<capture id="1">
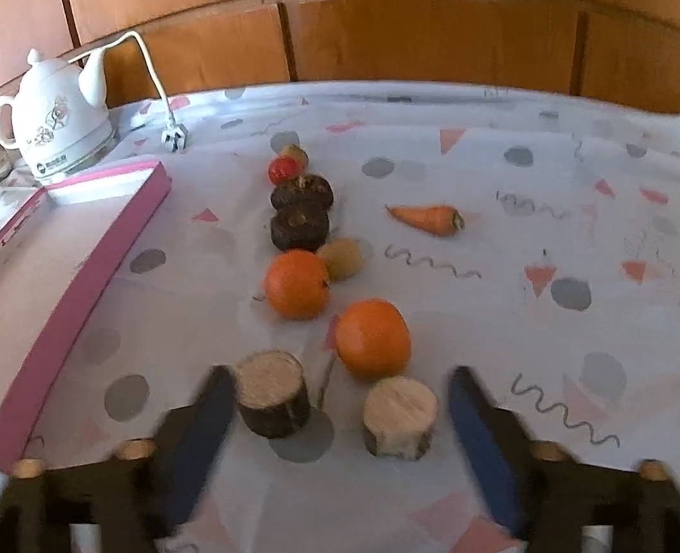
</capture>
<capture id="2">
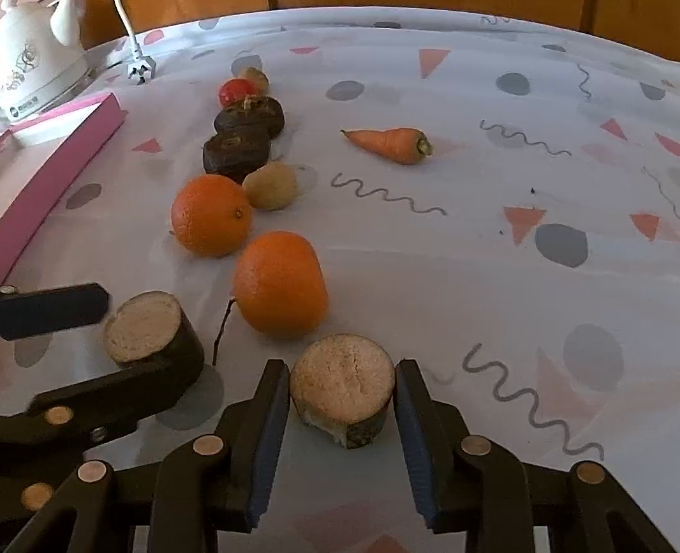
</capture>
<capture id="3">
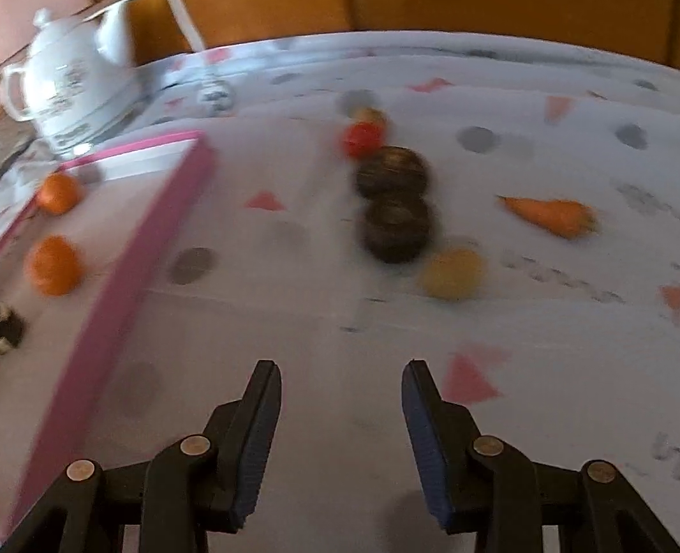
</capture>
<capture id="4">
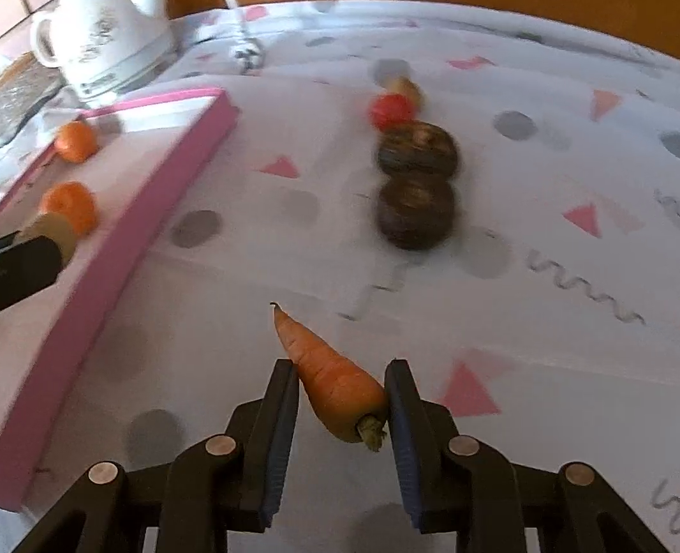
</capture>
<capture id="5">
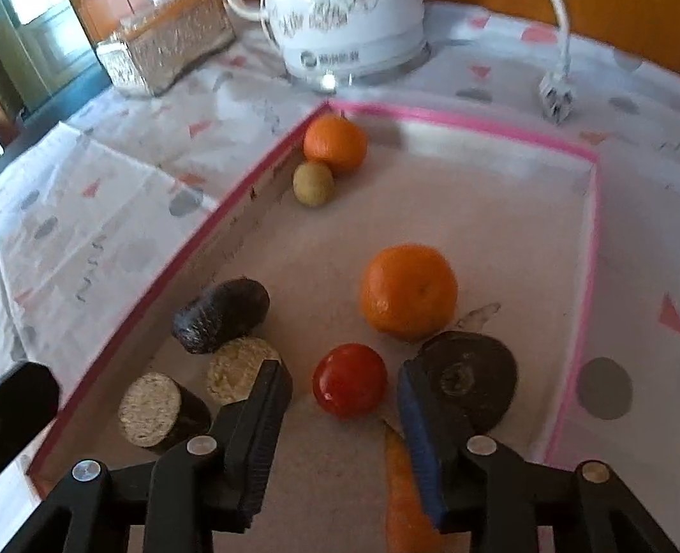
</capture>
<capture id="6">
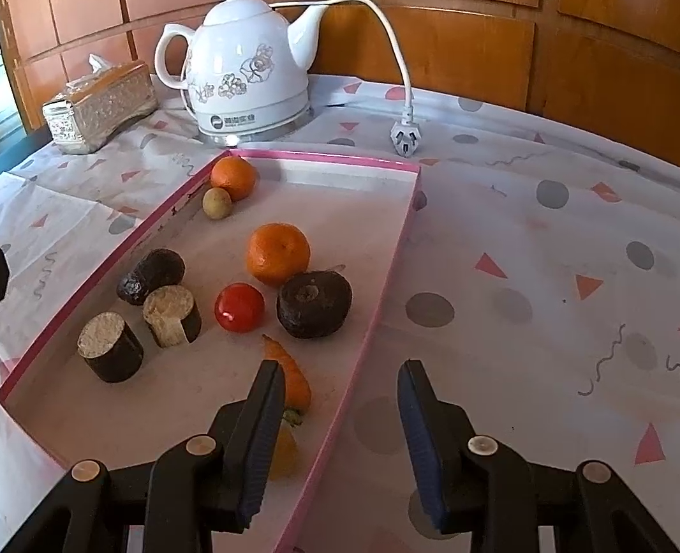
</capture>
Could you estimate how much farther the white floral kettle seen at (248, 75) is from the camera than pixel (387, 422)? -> roughly 19.0 cm
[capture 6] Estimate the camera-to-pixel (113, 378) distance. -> roughly 19.5 cm
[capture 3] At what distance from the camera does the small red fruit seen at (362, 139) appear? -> roughly 25.0 cm
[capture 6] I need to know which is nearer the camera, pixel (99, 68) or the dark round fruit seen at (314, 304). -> the dark round fruit seen at (314, 304)
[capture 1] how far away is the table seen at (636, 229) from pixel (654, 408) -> roughly 17.3 cm
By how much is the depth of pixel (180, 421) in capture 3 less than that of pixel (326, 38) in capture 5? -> 12.7 cm
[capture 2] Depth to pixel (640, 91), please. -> roughly 23.2 cm
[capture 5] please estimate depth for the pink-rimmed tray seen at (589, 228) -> roughly 16.5 cm
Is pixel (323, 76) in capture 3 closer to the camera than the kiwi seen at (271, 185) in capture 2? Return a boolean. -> false
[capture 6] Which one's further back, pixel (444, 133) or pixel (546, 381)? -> pixel (444, 133)
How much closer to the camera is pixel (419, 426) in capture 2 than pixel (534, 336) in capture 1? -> 11.6 cm
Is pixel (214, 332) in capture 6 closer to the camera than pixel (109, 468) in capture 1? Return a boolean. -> false
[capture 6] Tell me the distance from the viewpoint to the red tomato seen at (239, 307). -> roughly 21.4 cm
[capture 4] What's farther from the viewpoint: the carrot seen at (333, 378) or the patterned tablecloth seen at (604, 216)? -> the patterned tablecloth
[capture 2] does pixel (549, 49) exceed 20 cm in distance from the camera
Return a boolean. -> true
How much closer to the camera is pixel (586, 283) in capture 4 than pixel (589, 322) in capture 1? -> 4.1 cm
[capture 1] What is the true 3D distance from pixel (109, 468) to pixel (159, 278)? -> roughly 21.1 cm
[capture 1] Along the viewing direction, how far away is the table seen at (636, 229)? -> roughly 25.9 cm
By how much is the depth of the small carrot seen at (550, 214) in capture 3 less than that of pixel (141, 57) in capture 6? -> 44.7 cm
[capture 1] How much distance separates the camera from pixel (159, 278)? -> roughly 25.9 cm
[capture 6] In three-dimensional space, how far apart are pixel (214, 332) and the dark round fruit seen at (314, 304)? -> roughly 6.6 cm
